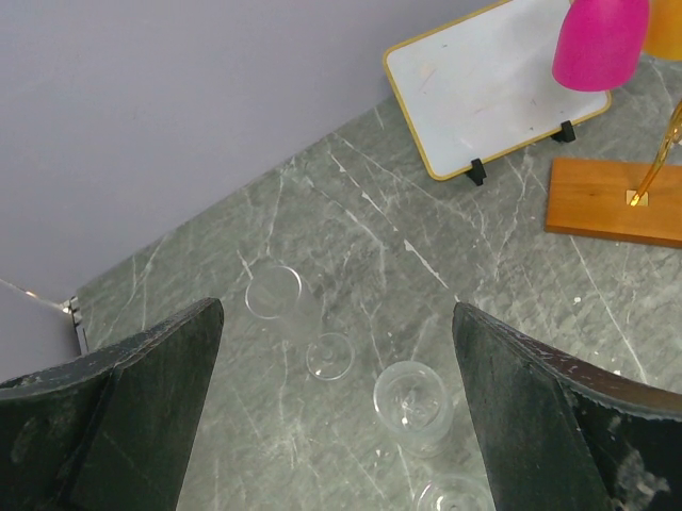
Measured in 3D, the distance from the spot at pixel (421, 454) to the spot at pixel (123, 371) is 18 inches.
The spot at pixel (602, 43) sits 16 inches from the camera.
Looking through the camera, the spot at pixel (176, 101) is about 23 inches away.
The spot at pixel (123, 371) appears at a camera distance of 3 inches.
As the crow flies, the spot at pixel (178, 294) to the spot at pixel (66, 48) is 14 inches.
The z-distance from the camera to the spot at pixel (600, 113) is 25 inches.
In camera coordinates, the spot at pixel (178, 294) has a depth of 26 inches.
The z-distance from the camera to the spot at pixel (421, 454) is 19 inches.
